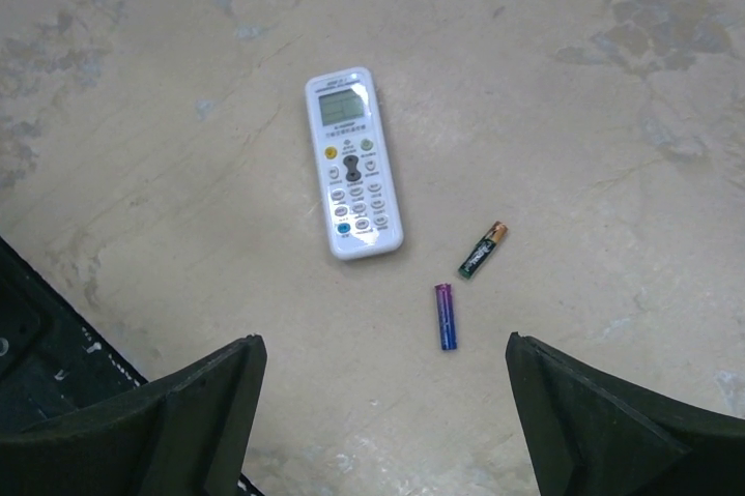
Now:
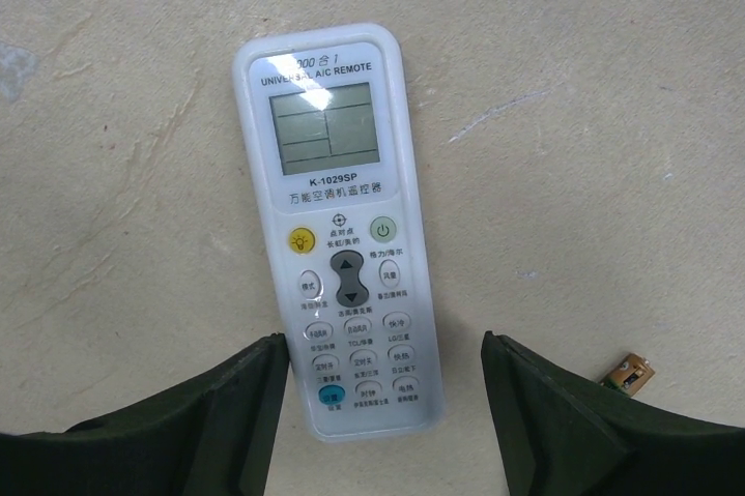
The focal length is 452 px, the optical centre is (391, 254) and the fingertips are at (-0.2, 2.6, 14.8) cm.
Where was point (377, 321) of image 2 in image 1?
[365, 187]
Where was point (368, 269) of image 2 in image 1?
[360, 163]
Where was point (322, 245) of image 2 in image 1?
[339, 154]
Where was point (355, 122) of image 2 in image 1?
[354, 104]
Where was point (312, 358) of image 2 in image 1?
[334, 209]
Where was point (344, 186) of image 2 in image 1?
[349, 128]
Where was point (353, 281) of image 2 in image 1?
[353, 168]
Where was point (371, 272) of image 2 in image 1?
[362, 164]
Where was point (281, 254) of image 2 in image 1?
[322, 159]
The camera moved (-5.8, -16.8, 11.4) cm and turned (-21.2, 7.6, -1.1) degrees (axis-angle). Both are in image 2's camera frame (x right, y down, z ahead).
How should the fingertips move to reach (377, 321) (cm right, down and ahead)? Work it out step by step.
Same point in image 1: (365, 187)
Lens distortion: small
Without the rotation = (365, 187) rotated by (21.2, -7.6, 1.1) degrees = (299, -8)
Shift in y = -8 − 321 = -329 px
Pixels from centre = -8 − 254 = -262 px
Depth = (focal length × move down − pixels from centre × move ahead) / shift = (452 × (-16.8) − (-262) × 11.4) / (-329) = (-7593.6 − (-2986.8)) / (-329) = -4606.8 / (-329) = 14.0 cm
Right of the camera = (x − centre x) × depth / focal length = (377 − 391) × 14.0 / 452 = -0.4 cm
Down from the camera = (y − centre y) × depth / focal length = (321 − 254) × 14.0 / 452 = 2.1 cm
From the fingertips = (right, down, depth) − fingertips = (-0.4, 2.1, 14.0) − (-0.2, 2.6, 14.8) = (-0.2, -0.5, -0.8) cm
Between the fingers? yes
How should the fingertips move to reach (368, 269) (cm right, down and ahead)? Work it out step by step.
Same point in image 1: (360, 163)
Lens distortion: small
Without the rotation = (360, 163) rotated by (21.2, -7.6, 1.1) degrees = (292, -41)
Shift in y = -41 − 269 = -310 px
Pixels from centre = -41 − 254 = -295 px
Depth = (focal length × move down − pixels from centre × move ahead) / shift = (452 × (-16.8) − (-295) × 11.4) / (-310) = (-7593.6 − (-3363)) / (-310) = -4230.6 / (-310) = 13.6 cm
Right of the camera = (x − centre x) × depth / focal length = (368 − 391) × 13.6 / 452 = -0.7 cm
Down from the camera = (y − centre y) × depth / focal length = (269 − 254) × 13.6 / 452 = 0.5 cm
From the fingertips = (right, down, depth) − fingertips = (-0.7, 0.5, 13.6) − (-0.2, 2.6, 14.8) = (-0.5, -2.1, -1.2) cm
Between the fingers? no
